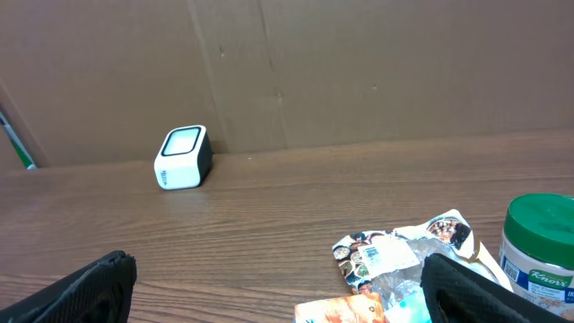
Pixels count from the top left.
sideways offset of the green-lidded jar from fingertips: Right 19.2 cm
